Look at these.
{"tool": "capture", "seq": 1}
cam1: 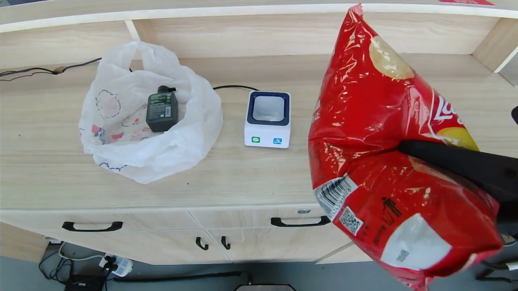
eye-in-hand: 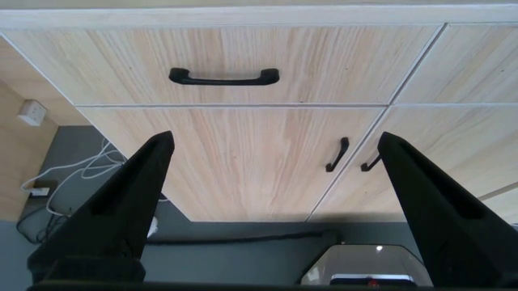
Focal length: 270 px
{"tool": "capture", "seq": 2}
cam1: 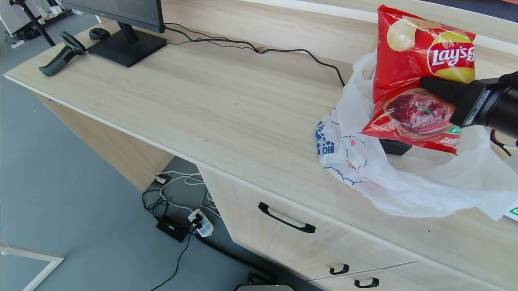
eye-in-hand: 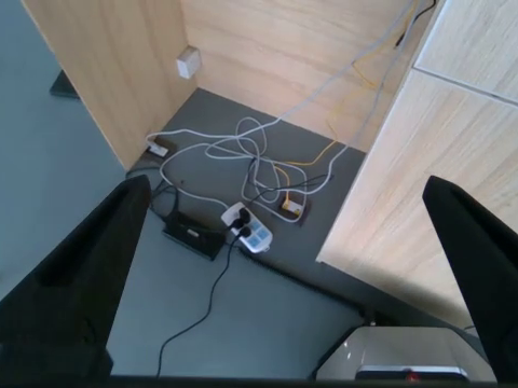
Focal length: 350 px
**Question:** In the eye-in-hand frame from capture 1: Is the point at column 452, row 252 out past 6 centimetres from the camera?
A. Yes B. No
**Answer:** A

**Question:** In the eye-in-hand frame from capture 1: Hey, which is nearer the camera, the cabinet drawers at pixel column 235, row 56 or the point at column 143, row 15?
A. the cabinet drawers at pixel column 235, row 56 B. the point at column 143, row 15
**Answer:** B

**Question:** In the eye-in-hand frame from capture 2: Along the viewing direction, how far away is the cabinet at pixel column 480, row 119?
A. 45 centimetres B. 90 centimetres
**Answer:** A

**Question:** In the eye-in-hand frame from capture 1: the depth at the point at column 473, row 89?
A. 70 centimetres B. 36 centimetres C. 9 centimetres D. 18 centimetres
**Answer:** B

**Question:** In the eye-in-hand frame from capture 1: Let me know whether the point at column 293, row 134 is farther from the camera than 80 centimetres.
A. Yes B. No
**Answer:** B

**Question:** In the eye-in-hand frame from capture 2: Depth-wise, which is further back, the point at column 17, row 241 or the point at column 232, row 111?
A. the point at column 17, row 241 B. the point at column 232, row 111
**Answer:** B

